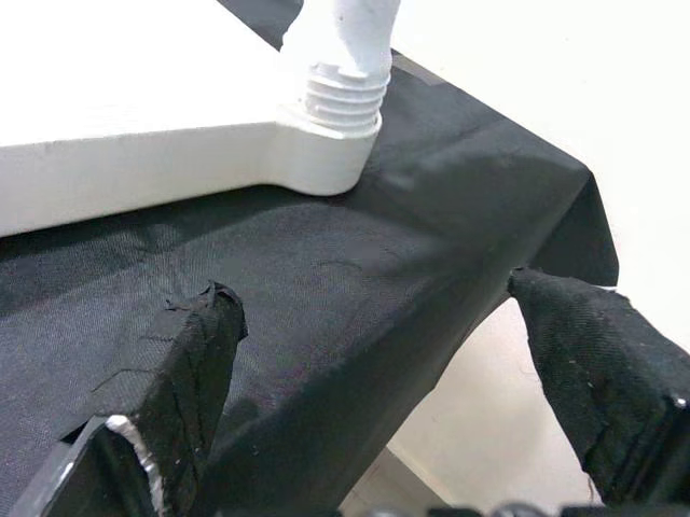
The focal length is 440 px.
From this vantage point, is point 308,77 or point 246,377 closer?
point 246,377

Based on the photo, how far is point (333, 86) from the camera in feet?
0.628

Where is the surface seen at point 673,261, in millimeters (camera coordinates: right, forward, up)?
(307, 413, -3)

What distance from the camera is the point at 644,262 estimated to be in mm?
427

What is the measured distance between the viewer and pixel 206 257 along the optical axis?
0.176 metres

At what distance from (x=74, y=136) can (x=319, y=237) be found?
104mm

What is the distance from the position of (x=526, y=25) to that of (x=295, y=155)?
0.318m

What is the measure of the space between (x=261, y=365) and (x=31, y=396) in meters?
0.064

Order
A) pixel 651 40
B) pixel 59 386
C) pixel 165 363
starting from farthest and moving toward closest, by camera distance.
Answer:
1. pixel 651 40
2. pixel 59 386
3. pixel 165 363

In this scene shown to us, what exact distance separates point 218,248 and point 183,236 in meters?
0.015

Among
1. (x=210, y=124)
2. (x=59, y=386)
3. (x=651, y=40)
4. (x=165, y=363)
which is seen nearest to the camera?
(x=165, y=363)

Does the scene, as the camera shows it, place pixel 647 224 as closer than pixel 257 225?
No

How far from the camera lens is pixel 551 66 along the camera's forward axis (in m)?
0.406

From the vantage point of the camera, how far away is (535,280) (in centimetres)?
10.0

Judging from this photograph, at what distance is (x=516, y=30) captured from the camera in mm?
408

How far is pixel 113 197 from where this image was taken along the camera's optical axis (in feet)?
0.559

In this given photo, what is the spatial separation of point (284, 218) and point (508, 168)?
0.198 meters

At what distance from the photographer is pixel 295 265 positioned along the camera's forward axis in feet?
0.620

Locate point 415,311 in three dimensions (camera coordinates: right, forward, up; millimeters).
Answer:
(30, 199, -24)

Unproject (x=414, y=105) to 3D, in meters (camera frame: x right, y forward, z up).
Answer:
(0.054, 0.362, 0.126)

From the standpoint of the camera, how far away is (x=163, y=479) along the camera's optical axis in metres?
0.069

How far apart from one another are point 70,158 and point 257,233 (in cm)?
7.5

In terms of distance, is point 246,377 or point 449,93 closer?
point 246,377
